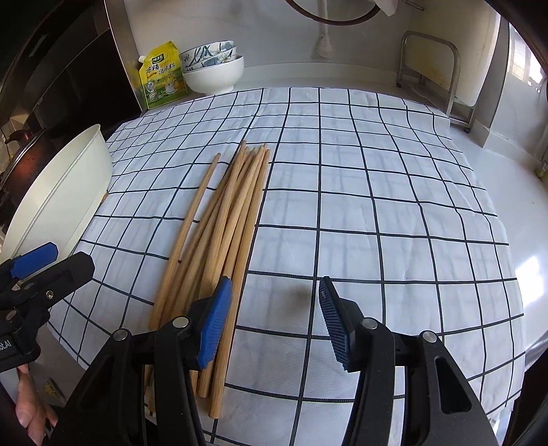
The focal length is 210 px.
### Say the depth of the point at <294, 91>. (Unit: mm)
281 mm

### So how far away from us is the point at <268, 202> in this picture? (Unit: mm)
176 mm

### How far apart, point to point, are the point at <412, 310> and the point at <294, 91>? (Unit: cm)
33.1 cm

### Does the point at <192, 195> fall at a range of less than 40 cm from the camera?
Yes

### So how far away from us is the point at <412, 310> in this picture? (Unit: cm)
11.1 cm

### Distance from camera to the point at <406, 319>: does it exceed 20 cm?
No

